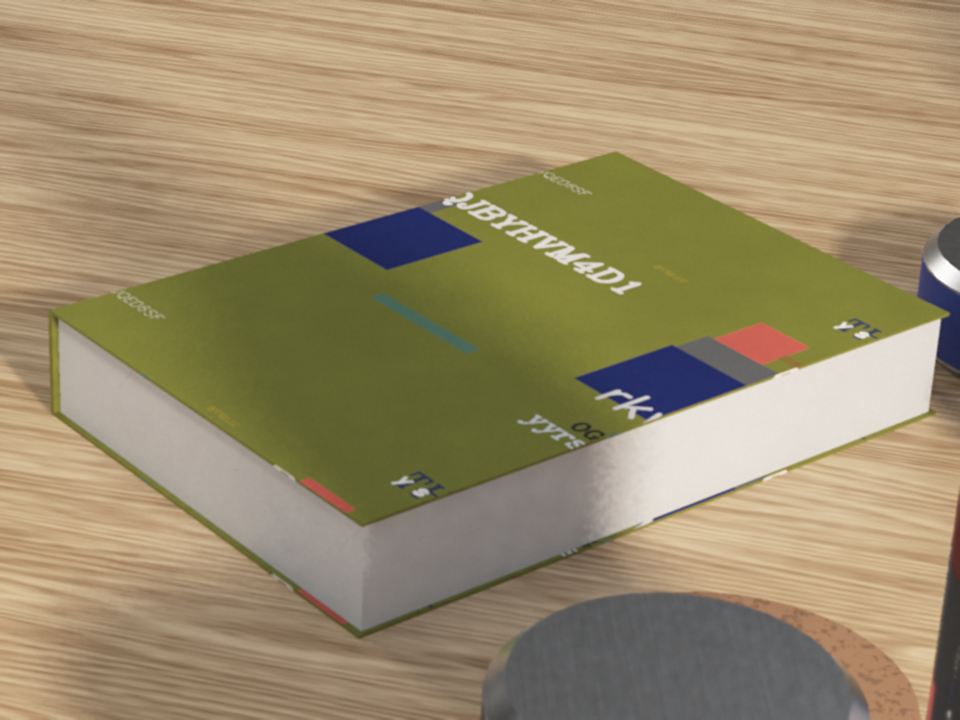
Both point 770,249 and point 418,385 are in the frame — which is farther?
point 770,249

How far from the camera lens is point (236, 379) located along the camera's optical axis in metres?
0.79

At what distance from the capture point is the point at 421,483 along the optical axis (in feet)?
2.44

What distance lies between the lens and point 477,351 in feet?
2.68

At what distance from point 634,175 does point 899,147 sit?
17.0 cm

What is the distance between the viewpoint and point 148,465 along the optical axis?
0.81m

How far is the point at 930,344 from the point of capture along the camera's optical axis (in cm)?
85.7

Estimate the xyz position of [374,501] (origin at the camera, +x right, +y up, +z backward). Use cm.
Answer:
(-2.8, -3.7, -73.4)

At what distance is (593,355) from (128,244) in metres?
0.21

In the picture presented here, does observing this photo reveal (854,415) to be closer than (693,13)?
Yes

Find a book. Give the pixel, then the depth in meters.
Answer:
[487,381], 0.799 meters

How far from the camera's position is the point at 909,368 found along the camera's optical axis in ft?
2.81

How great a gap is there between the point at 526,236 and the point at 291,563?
0.577ft

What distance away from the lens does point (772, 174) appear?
104.0cm

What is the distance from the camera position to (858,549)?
31.24 inches

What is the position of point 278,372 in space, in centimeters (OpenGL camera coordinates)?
(-5.8, -0.4, -79.8)

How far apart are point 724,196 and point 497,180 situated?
0.08 m

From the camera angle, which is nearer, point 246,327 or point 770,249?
point 246,327
